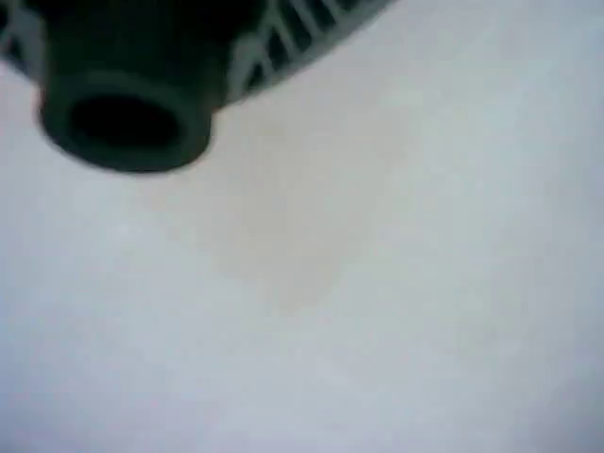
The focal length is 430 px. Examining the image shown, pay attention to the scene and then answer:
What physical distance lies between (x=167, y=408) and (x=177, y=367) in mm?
20

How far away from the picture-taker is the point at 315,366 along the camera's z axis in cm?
22.7

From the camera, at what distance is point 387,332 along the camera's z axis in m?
0.238

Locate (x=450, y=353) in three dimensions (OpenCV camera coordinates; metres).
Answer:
(0.084, 0.073, 0.234)

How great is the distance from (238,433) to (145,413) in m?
0.046

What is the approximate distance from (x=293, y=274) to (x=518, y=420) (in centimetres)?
13.8

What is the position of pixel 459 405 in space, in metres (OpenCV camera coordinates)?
(0.083, 0.095, 0.220)

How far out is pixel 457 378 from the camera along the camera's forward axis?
22.7cm

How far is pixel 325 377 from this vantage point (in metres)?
0.224

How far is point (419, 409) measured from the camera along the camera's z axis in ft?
0.715

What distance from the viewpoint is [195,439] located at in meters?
0.205

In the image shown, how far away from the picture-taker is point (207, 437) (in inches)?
8.09

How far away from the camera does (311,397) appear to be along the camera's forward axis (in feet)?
0.715
